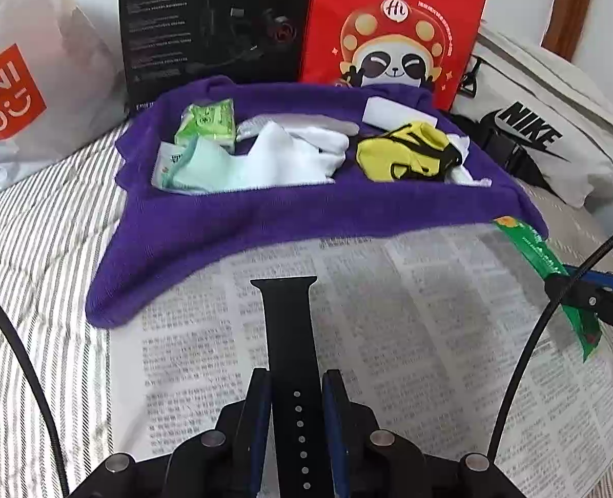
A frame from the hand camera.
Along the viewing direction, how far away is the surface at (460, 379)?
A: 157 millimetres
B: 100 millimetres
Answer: A
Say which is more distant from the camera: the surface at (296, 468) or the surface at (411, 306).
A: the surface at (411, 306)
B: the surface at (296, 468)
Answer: A
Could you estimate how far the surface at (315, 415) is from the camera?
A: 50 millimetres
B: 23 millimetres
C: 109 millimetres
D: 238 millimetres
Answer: C
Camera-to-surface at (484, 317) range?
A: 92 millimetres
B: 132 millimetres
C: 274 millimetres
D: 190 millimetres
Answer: D
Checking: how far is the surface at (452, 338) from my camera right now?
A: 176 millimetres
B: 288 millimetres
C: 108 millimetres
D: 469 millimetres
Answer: A
